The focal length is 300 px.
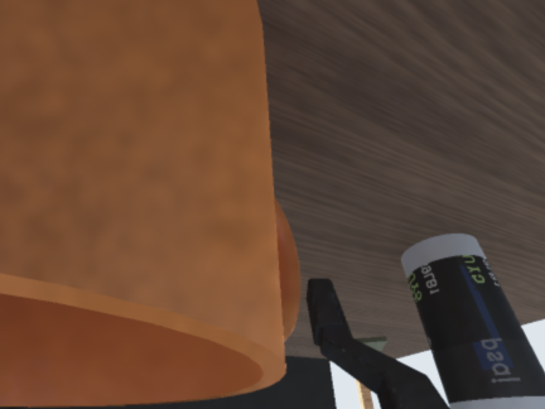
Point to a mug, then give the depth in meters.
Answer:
(64, 168), 0.019 meters

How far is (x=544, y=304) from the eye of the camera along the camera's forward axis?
299 millimetres

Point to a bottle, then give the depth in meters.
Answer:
[497,384], 0.138 meters

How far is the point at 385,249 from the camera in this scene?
0.199 meters

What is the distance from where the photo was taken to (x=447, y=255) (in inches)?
7.08

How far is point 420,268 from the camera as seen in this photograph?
18.6cm

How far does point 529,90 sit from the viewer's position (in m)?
0.114

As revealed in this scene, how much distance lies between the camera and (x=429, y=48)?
0.330ft

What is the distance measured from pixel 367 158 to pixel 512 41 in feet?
0.186

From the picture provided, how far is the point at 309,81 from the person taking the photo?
106 millimetres

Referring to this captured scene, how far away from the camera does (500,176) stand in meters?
0.149

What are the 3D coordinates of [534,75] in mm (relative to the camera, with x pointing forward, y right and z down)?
(110, 89, -43)

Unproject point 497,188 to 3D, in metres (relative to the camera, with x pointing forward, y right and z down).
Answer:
(0.156, 0.112, -0.007)
